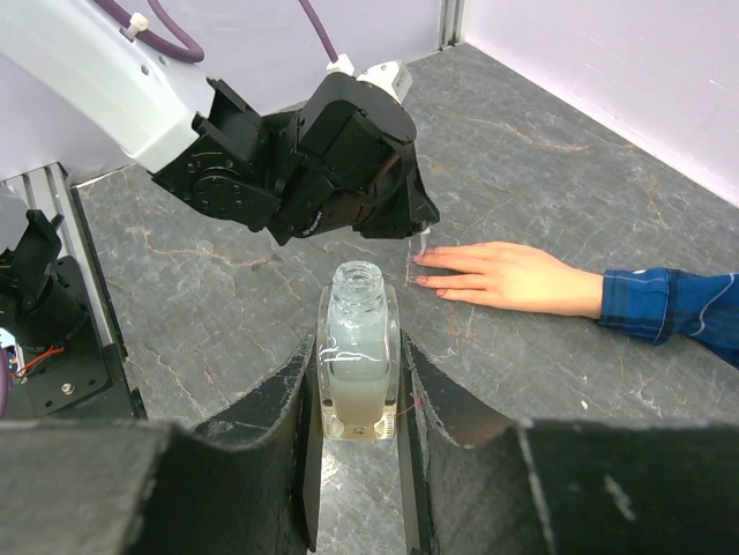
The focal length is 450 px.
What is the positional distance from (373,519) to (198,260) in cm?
34.6

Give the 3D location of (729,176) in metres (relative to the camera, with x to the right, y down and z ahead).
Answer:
(0.459, -0.129, 0.567)

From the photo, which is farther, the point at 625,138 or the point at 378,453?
the point at 625,138

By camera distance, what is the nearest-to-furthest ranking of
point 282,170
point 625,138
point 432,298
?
point 282,170 → point 432,298 → point 625,138

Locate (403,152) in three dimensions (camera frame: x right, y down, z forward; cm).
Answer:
(2.4, -8.5, 30.3)

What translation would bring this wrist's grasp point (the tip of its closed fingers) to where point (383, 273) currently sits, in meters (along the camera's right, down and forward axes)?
(0.021, -0.026, 0.363)

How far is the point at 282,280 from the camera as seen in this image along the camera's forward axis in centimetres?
51.3

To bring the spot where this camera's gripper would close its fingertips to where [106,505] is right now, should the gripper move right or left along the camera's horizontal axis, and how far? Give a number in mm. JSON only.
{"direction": "left", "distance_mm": 16}

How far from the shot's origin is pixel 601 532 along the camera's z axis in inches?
1.16

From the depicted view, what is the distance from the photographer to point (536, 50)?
73.4cm

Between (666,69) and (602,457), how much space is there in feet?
2.360

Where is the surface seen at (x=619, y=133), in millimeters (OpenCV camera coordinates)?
(365, -210, 649)

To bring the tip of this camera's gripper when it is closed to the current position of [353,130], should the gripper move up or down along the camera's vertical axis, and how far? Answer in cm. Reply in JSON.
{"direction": "up", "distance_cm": 11.5}

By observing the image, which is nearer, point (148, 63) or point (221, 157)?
point (148, 63)

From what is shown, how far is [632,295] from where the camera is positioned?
420 millimetres

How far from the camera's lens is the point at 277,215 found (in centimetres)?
34.2

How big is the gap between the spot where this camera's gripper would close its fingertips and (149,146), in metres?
0.206

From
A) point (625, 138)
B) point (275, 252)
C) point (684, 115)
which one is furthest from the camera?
point (625, 138)

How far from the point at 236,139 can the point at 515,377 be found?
0.323 m

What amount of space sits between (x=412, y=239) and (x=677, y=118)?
397 mm

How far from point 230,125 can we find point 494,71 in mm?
613

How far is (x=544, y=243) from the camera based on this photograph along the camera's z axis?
53.0 centimetres

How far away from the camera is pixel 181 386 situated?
439mm

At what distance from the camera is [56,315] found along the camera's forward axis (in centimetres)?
43.8

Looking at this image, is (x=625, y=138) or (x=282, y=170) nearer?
(x=282, y=170)

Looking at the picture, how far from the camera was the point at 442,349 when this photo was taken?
17.77 inches

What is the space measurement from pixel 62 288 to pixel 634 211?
0.656 m
